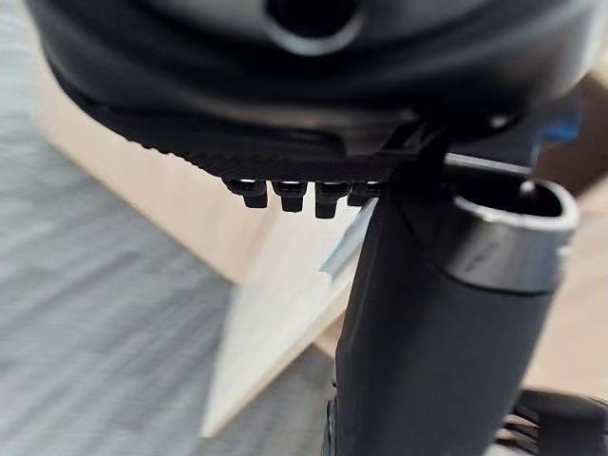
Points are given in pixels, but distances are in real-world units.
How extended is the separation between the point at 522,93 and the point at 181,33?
0.162 ft

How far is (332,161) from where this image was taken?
0.06 m

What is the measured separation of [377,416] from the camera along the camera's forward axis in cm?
5.5

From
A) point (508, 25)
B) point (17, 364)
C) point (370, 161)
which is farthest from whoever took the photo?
point (17, 364)

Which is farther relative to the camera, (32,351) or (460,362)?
(32,351)

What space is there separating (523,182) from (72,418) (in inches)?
32.30

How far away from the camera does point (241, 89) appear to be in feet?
0.14

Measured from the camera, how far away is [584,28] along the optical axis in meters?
0.04

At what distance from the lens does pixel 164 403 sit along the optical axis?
64.9cm

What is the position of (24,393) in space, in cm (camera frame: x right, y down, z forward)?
(-58.0, 30.1, 54.5)

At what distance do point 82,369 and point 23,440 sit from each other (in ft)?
0.49

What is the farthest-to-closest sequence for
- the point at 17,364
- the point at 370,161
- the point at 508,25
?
the point at 17,364 → the point at 370,161 → the point at 508,25

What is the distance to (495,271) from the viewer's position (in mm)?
39

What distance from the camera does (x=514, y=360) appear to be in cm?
4.3

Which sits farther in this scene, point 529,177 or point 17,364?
point 17,364

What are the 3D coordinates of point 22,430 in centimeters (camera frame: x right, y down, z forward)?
(-55.6, 35.7, 51.2)

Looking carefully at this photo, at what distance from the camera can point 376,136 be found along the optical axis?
5.0 cm

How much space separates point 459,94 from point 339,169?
31mm

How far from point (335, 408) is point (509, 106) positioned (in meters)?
0.08

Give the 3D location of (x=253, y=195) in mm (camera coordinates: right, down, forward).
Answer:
(-34, -25, 150)

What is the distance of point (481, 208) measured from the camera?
39 mm

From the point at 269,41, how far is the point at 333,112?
0.043ft

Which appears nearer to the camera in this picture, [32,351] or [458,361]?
[458,361]
